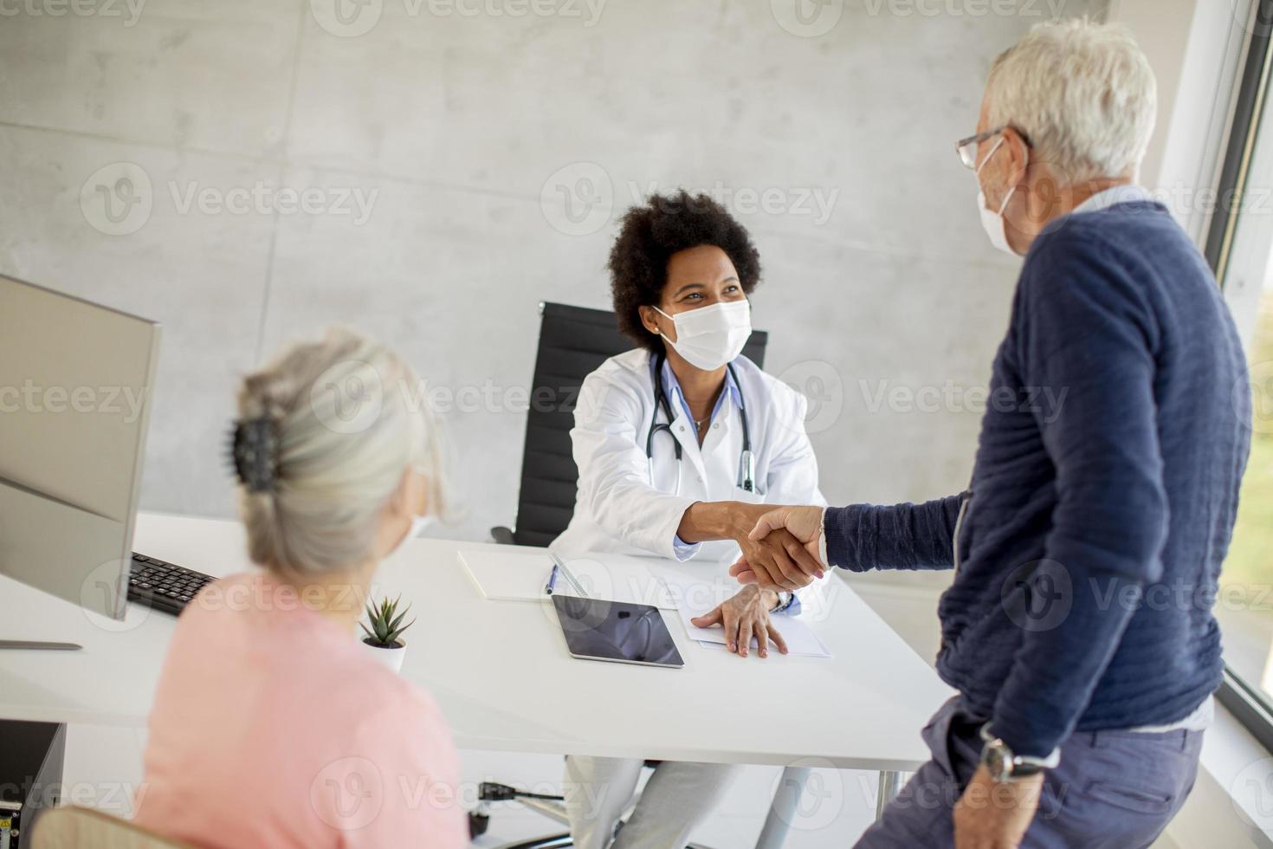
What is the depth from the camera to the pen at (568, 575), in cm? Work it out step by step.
Opposite edges: (551, 555), (585, 597)
True size across the line of sight ≈ 10.3 cm
Size in the image = √((585 − 551)² + (597 − 555)²) = 54 px
Focal length ≈ 1100 px
Distance = focal length × true size ÷ size in the image = 1100 × 10.3 ÷ 54 = 209.8 cm
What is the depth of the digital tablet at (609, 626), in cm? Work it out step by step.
Opposite edges: (551, 595), (683, 665)
True size across the line of sight ≈ 25.1 cm
Size in the image = √((683 − 551)² + (665 − 595)²) = 149 px
Distance = focal length × true size ÷ size in the image = 1100 × 25.1 ÷ 149 = 185.3 cm
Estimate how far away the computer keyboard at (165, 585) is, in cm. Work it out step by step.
Opposite edges: (133, 554), (213, 580)
True size across the line of sight ≈ 13.6 cm
Size in the image = √((213 − 133)² + (580 − 554)²) = 84 px
Distance = focal length × true size ÷ size in the image = 1100 × 13.6 ÷ 84 = 178.1 cm
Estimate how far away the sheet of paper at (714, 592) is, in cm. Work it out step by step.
Opposite edges: (658, 575), (829, 656)
True size across the line of sight ≈ 35.6 cm
Size in the image = √((829 − 658)² + (656 − 575)²) = 189 px
Distance = focal length × true size ÷ size in the image = 1100 × 35.6 ÷ 189 = 207.2 cm
